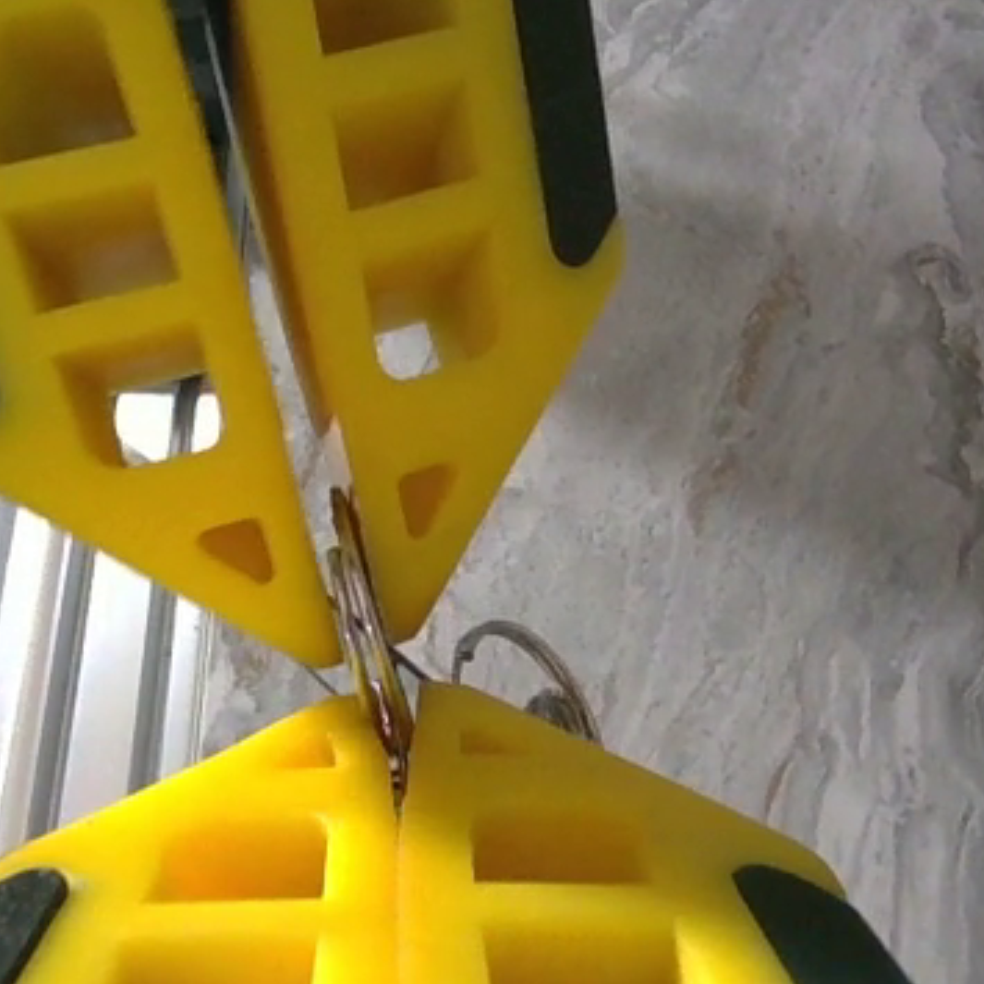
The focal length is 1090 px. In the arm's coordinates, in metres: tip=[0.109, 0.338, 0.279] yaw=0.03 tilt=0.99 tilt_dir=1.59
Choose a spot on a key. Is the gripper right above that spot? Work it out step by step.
Key: pixel (361, 605)
Going straight down, the gripper lands at: (382, 929)
Gap right in the image ~ -0.003 m
Gap up in the image ~ 0.008 m
Image right, in the arm's axes = (cos(yaw), sin(yaw)) = (cos(0.03), sin(0.03)) = (1.000, 0.030)
Image up, in the arm's axes = (-sin(yaw), cos(yaw)) = (-0.030, 1.000)
Move = gap right * image right + gap up * image up = -0.003 * (1.000, 0.030) + 0.008 * (-0.030, 1.000) = (-0.003, 0.008) m
Target = tip + move = (0.109, 0.338) + (-0.003, 0.008) = (0.106, 0.346) m
Distance to move = sqrt((-0.003)**2 + 0.008**2) = 0.009 m
Lined up (within 0.02 m)? 0.009 < 0.02, so yes
